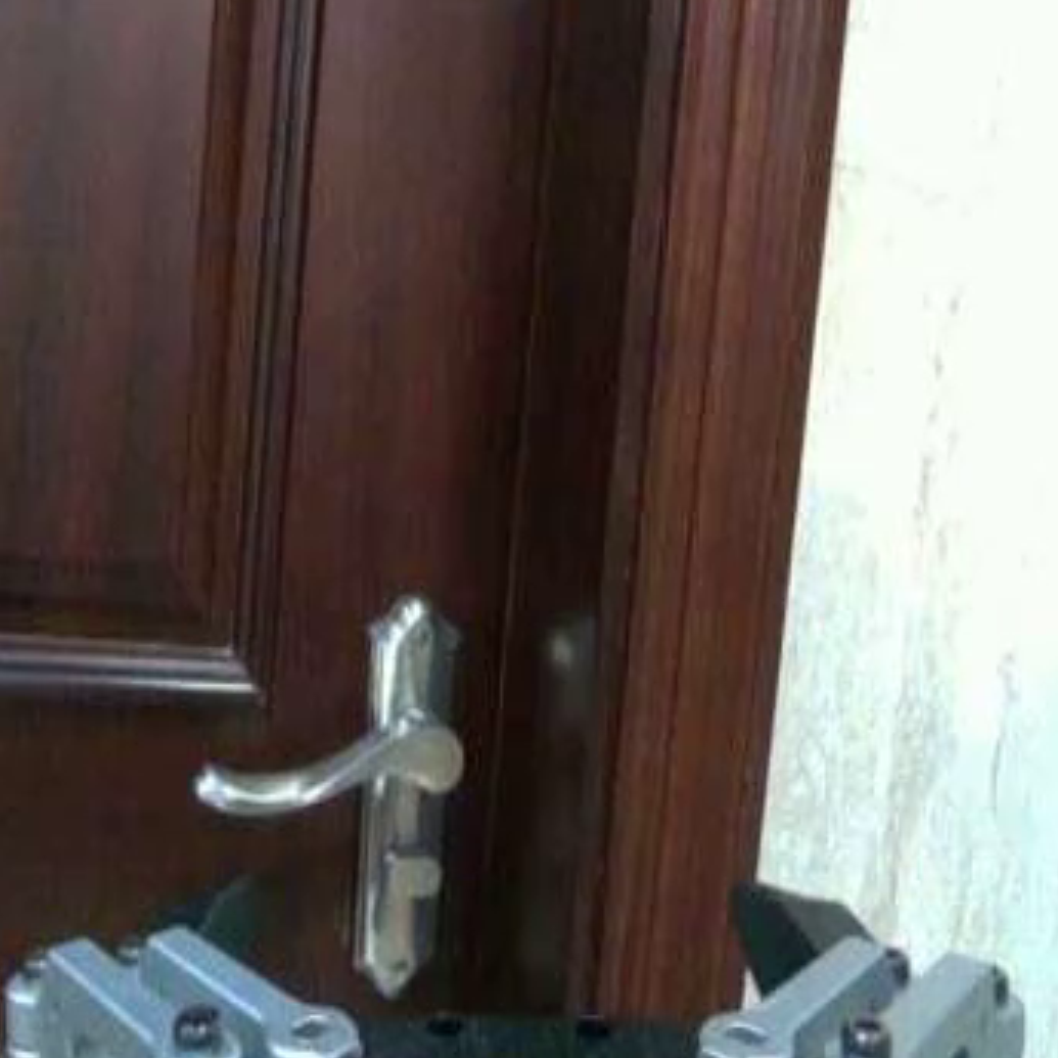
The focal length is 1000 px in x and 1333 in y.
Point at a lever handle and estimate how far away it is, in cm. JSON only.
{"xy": [415, 746], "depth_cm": 44.6}
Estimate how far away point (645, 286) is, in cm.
41.0
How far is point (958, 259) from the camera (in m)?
0.449
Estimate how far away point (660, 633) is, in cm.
40.4
